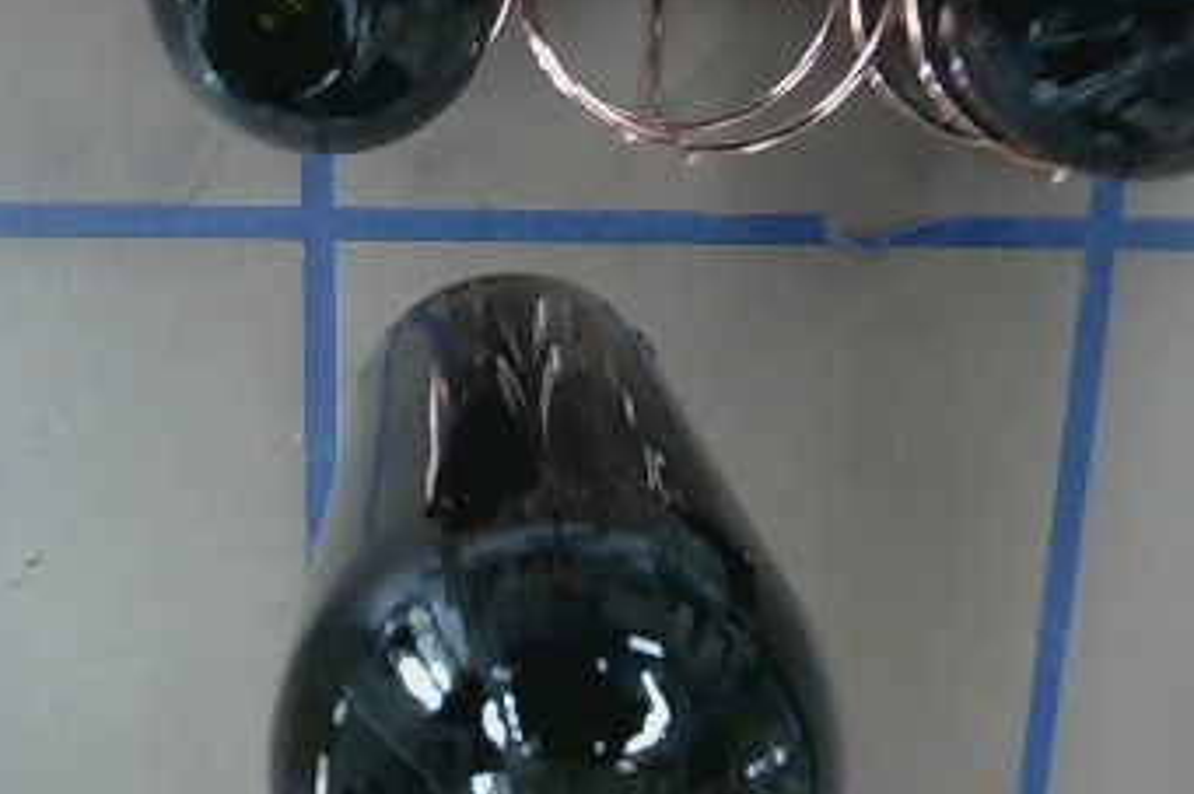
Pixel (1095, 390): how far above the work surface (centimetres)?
0.0 centimeters.

